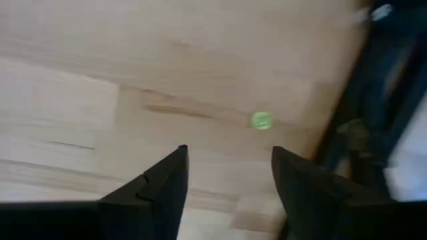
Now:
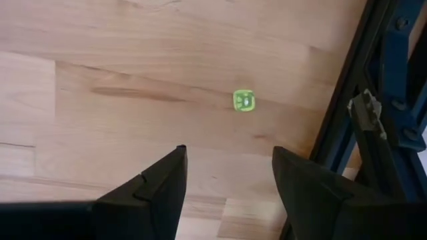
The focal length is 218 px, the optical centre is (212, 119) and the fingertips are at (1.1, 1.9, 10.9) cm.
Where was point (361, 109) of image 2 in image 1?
[350, 133]
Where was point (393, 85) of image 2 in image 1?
[374, 117]
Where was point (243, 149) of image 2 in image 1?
[256, 157]
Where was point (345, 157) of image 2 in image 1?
[336, 168]
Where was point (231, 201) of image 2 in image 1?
[242, 198]
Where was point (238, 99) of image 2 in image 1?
[257, 119]
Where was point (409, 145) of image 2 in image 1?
[381, 163]
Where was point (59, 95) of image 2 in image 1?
[119, 109]
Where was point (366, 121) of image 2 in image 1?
[355, 142]
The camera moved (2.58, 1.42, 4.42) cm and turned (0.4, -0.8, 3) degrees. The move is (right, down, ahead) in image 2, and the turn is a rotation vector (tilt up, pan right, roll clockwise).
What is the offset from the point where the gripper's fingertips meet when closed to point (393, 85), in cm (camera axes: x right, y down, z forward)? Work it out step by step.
Same point in image 1: (374, 117)
Lens distortion: small
Corrected for the turn = (374, 117) rotated by (-0.4, 0.8, -3) degrees = (378, 110)
Shift in y = 110 − 85 = 25 px
Pixels from centre = 110 − 119 = -9 px
Depth = (focal length × move down − pixels from centre × move ahead) ÷ shift = (218 × 1.42 − (-9) × 4.42) ÷ 25 = (309.56 − (-39.78)) ÷ 25 = 349.34 ÷ 25 = 14.0 cm
Right of the camera ≈ 11.8 cm
Down from the camera ≈ -2.2 cm
Offset = (right, down, depth) − fingertips = (11.8, -2.2, 14.0) − (1.1, 1.9, 10.9) = (10.7, -4.1, 3.1) cm
Would closing now pinch that exact spot? no
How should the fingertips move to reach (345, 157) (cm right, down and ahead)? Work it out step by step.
Same point in image 1: (336, 168)
Lens distortion: small
Corrected for the turn = (336, 168) rotated by (-0.4, 0.8, -3) degrees = (343, 163)
Shift in y = 163 − 157 = 6 px, too small to triangulate
Estimated depth ≈ 16.7 cm
Right of the camera = (x − centre x) × depth ÷ focal length = (345 − 212) × 16.7 ÷ 218 = 10.2 cm
Down from the camera = (y − centre y) × depth ÷ focal length = (157 − 119) × 16.7 ÷ 218 = 2.9 cm
Offset = (right, down, depth) − fingertips = (10.2, 2.9, 16.7) − (1.1, 1.9, 10.9) = (9.1, 1.0, 5.8) cm
Would closing now pinch that exact spot? no
